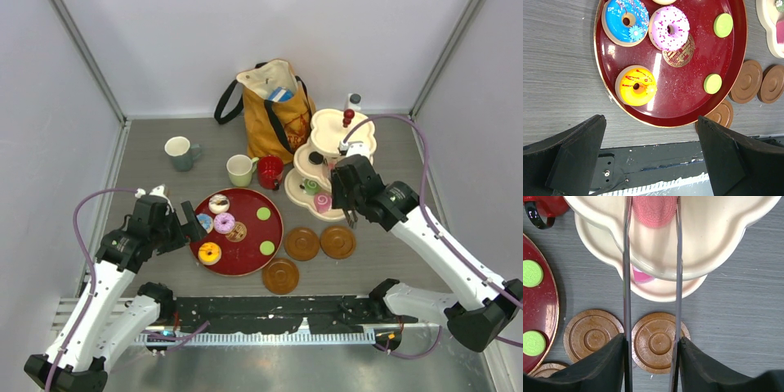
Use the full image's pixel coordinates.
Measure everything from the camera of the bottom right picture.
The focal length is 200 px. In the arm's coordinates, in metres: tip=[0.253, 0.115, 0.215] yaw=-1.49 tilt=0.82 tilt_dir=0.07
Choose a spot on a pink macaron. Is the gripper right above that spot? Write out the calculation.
Pink macaron: at (655, 210)
Spot straight below the gripper: (653, 320)
Error right in the picture ≈ 0.003 m
Error up in the picture ≈ 0.122 m
Picture right, in the arm's axes = (cos(yaw), sin(yaw)) = (cos(-1.49), sin(-1.49)) = (0.081, -0.997)
Picture up, in the arm's axes = (-sin(yaw), cos(yaw)) = (0.997, 0.081)
Move = error right · picture right + error up · picture up = 0.003 · (0.081, -0.997) + 0.122 · (0.997, 0.081) = (0.122, 0.007) m
Target = tip + move = (0.253, 0.115) + (0.122, 0.007) = (0.375, 0.122) m
Length of the move = √(0.122² + 0.007²) = 0.122 m
Lined up (within 0.02 m)? 0.122 ≥ 0.02, so no
